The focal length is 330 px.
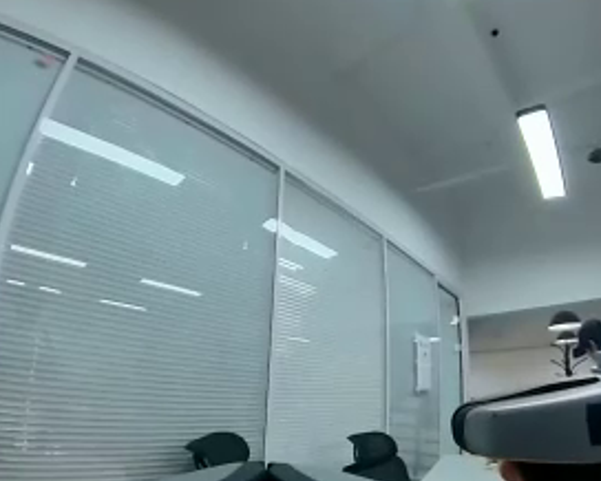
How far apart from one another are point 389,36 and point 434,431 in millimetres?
3210

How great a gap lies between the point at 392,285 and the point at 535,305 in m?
2.402

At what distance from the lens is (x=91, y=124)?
1.062 meters

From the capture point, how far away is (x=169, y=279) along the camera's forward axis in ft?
3.740

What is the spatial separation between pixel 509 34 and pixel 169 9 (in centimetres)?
241.5

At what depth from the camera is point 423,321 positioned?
9.171ft

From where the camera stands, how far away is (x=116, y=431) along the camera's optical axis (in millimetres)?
836

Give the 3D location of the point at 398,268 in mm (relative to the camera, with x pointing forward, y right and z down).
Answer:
(2614, 781, 206)

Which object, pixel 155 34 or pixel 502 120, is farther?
pixel 502 120

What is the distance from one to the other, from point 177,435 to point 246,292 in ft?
2.116

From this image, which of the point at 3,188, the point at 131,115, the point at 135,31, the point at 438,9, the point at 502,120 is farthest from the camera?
the point at 502,120

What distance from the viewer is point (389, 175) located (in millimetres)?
2942

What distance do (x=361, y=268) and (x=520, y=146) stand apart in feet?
7.537

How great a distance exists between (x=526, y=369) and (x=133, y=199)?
567.0cm

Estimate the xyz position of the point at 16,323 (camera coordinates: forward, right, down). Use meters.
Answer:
(0.727, -0.798, 0.205)

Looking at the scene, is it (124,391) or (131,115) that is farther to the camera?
(131,115)

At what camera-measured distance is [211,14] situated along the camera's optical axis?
174.4 cm

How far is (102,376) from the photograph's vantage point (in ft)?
2.841

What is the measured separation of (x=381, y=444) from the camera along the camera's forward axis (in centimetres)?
148.0

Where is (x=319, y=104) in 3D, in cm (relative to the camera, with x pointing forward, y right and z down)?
(234.2, 13.9, -96.1)

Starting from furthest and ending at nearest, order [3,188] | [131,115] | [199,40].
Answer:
[199,40] > [131,115] > [3,188]

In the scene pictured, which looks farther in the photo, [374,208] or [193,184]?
[374,208]

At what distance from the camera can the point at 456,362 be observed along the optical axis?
335.2 cm
